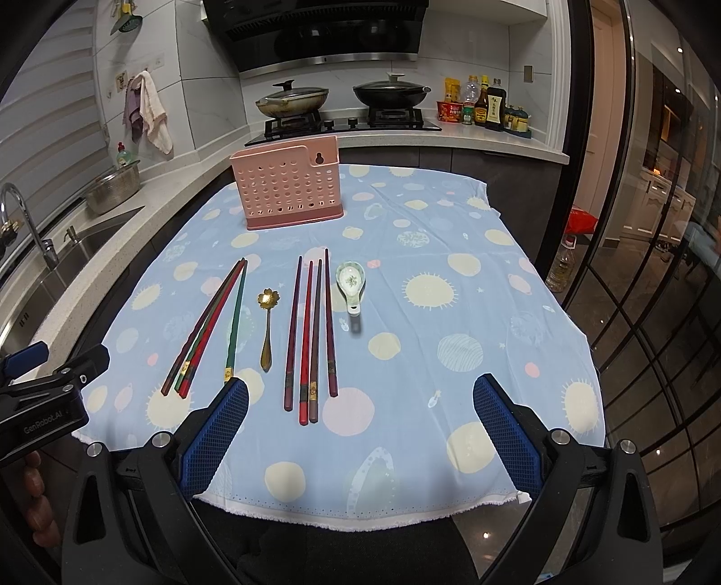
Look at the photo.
**Question:** Give the 3D distance separating the spot at (526, 258) and the spot at (554, 112).
1: 20.8 centimetres
2: 96.5 centimetres
3: 207.7 centimetres
4: 44.9 centimetres
**Answer:** 2

**Question:** Figure out the depth difference between the spot at (449, 138) and the closer spot at (424, 407)
1: 38.6 centimetres
2: 26.1 centimetres
3: 57.0 centimetres
4: 17.7 centimetres
**Answer:** 3

**Question:** distance the spot at (251, 203) and the spot at (424, 407)
1: 43.1 centimetres
2: 23.5 centimetres
**Answer:** 1

**Question:** How far is the spot at (554, 112) from me, looking through this camera?
1: 590.2 centimetres
2: 296.5 centimetres
3: 148.9 centimetres
4: 74.8 centimetres
**Answer:** 4

**Question:** Okay, the spot at (251, 203) versus the spot at (163, 371): which one's closer to the camera?
1: the spot at (251, 203)
2: the spot at (163, 371)
**Answer:** 2

**Question:** What is the distance between the camera and the spot at (522, 399)?
1: 13.1 centimetres
2: 22.6 centimetres
**Answer:** 2

**Question:** Tell me how far into the scene the spot at (526, 258) sits, measured from the camera.
1: 39.8 centimetres
2: 23.2 centimetres
**Answer:** 1

**Question:** Taking depth into account, what's the distance between the spot at (163, 371) and the spot at (449, 138)?
1: 99.7 centimetres
2: 154.7 centimetres
**Answer:** 1

